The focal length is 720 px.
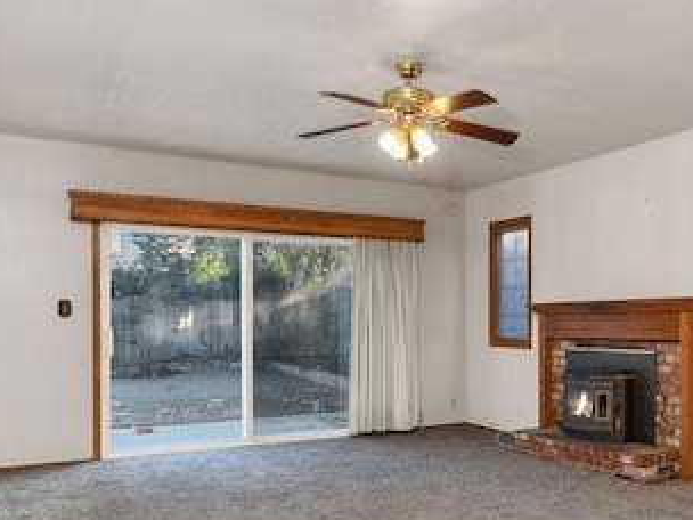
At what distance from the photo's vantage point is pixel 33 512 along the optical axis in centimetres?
473

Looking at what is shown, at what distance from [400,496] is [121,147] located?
383 centimetres

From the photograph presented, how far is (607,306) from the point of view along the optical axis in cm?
550

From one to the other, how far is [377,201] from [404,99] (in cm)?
364

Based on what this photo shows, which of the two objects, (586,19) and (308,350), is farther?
(308,350)

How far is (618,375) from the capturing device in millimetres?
5294

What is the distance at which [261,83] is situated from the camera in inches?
184

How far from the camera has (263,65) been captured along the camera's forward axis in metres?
4.35

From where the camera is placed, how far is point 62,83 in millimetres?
4932

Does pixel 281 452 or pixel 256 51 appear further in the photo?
pixel 281 452

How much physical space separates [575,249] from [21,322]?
4.59 meters

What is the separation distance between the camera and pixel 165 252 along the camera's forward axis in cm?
678

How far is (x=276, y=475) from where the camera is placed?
542 centimetres

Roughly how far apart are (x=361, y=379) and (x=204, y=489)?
2365 mm

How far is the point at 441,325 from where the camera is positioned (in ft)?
25.4

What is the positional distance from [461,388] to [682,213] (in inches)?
135

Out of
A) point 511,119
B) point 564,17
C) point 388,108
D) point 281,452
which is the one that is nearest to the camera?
point 564,17

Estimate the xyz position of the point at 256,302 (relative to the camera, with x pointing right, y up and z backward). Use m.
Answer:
(-0.79, -0.41, -6.98)

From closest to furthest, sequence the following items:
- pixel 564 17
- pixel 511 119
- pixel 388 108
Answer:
pixel 564 17, pixel 388 108, pixel 511 119

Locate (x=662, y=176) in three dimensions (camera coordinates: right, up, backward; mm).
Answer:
(2490, 669, -5365)

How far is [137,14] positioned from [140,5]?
12cm

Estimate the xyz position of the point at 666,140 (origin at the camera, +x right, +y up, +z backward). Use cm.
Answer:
(251, 95, -534)
